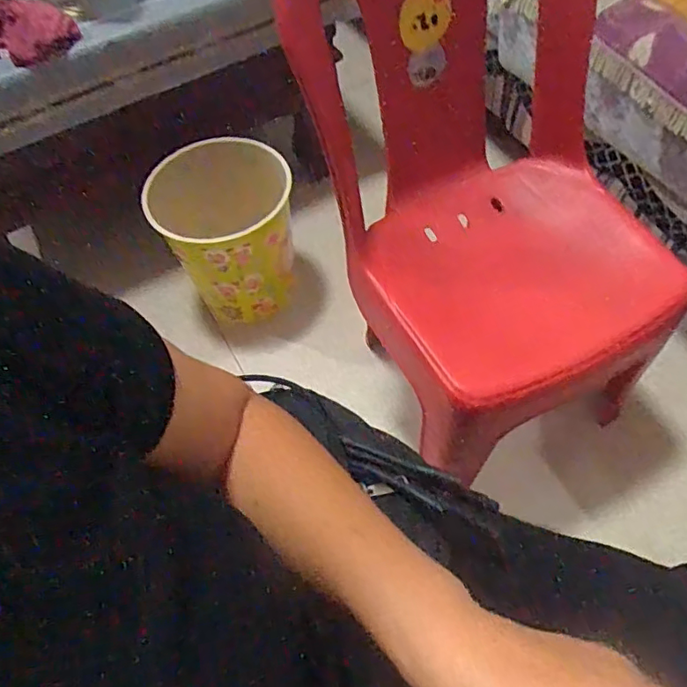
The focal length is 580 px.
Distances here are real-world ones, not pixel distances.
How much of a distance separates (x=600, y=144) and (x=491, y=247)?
0.866 ft

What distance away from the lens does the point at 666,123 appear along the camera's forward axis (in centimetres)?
74.7

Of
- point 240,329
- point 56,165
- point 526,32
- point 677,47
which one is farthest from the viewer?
point 240,329

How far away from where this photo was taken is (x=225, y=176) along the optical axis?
0.951 m

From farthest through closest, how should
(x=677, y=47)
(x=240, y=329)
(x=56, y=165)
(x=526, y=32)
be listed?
(x=240, y=329)
(x=526, y=32)
(x=56, y=165)
(x=677, y=47)

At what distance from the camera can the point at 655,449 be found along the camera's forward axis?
0.852 meters

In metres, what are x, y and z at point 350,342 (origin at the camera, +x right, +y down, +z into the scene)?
(0.012, -0.002, 1.073)

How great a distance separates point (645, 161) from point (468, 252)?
29.1cm

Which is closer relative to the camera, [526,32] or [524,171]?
[524,171]

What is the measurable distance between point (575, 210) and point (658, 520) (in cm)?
57.9

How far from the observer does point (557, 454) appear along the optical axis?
3.007 ft

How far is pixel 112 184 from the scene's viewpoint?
33.12 inches

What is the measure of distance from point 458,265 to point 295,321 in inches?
14.88

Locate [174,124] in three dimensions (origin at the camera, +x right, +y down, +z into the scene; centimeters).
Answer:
(-25.5, -33.0, 87.1)

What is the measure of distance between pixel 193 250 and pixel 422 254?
13.15 inches

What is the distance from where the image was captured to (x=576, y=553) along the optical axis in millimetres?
540

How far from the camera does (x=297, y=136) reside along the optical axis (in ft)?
3.079

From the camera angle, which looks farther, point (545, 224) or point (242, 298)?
point (242, 298)

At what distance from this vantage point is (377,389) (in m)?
1.089

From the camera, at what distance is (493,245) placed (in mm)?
783

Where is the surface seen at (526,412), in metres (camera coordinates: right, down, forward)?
(0.213, 0.081, 0.674)

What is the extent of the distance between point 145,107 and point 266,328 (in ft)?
1.366

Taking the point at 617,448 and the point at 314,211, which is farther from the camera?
the point at 314,211
